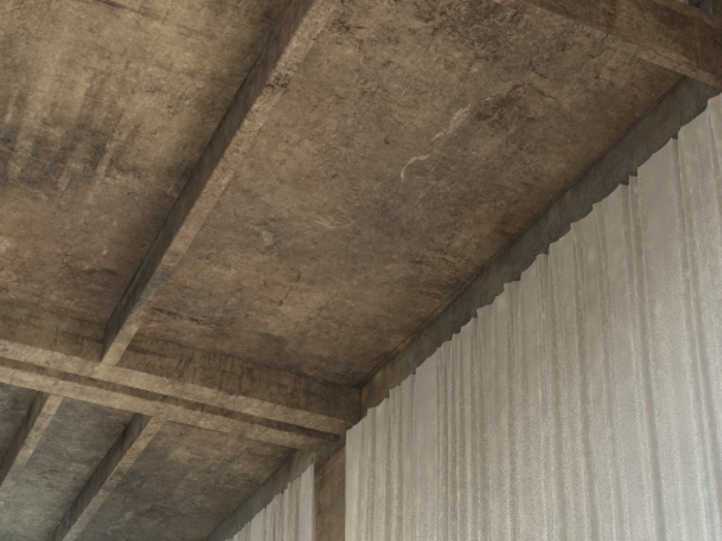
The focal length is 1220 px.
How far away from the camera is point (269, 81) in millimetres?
11041

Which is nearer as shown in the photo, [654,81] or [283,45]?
[283,45]

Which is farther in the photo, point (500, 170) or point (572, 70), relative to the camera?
point (500, 170)

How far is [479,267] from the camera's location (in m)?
14.3

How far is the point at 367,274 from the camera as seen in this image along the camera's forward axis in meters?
14.5

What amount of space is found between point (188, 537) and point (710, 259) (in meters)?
13.6

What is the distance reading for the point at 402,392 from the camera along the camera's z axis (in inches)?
594

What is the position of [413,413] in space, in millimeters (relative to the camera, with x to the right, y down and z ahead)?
(638, 1707, 14637)

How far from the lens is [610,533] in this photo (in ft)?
34.2

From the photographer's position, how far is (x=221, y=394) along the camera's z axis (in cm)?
1583

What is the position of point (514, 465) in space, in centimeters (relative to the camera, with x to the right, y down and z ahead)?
(154, 194, 1223)

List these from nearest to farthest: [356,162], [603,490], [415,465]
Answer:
[603,490]
[356,162]
[415,465]

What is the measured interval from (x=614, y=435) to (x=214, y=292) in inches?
228

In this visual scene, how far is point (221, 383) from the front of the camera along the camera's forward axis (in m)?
15.8

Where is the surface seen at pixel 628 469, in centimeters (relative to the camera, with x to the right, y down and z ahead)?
(228, 169, 1043)

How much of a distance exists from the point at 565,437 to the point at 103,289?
6.15 meters

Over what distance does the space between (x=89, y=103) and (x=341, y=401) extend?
604 centimetres

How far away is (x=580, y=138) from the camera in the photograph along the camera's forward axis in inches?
491

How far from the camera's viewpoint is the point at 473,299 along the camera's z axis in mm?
14414

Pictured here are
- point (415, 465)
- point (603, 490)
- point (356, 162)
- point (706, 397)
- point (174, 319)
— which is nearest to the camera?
point (706, 397)

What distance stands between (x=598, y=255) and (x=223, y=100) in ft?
12.7

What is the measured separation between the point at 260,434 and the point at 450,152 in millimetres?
5811

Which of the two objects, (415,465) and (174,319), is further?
(174,319)
